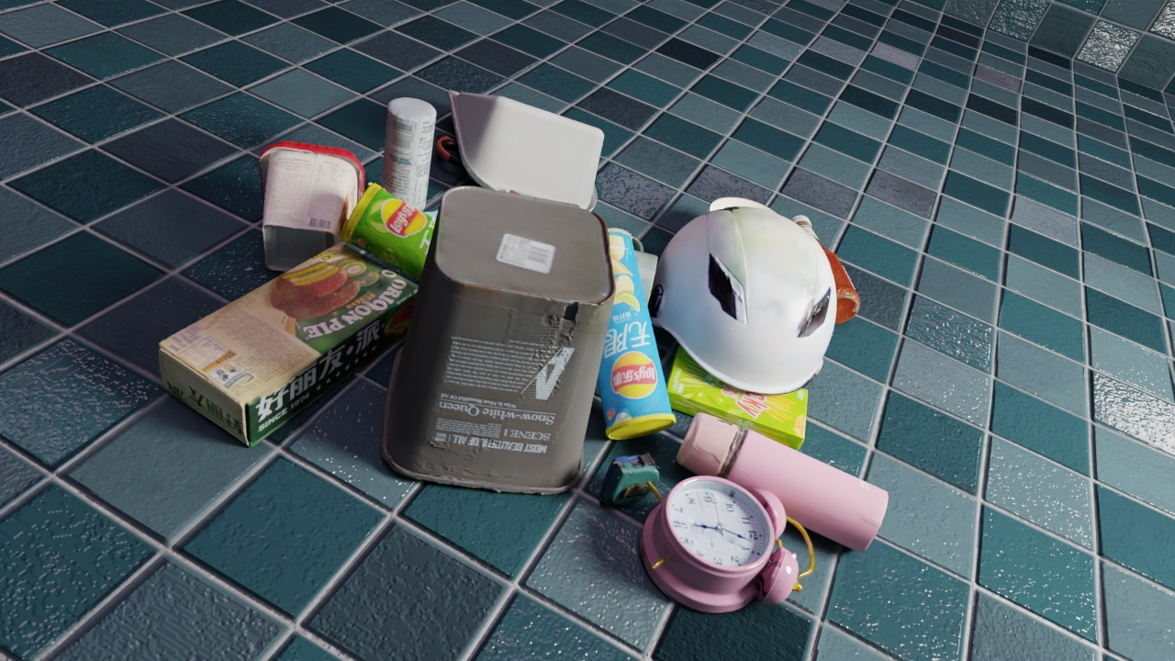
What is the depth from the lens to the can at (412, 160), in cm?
104.9
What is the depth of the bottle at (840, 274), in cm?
116.5
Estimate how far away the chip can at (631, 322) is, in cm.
87.3
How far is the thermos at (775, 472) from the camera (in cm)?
83.7
